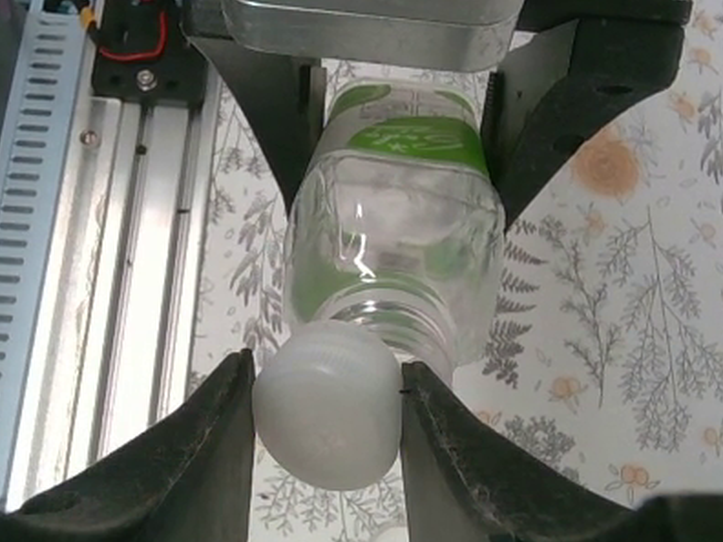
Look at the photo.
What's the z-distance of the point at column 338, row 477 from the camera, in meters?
0.142 m.
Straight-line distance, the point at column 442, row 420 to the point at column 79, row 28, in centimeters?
44.6 cm.
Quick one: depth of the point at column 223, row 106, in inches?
18.1 in.
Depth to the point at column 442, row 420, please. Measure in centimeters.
10.7 cm.
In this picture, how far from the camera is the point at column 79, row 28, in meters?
0.465 m.
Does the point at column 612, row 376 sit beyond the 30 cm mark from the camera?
Yes.
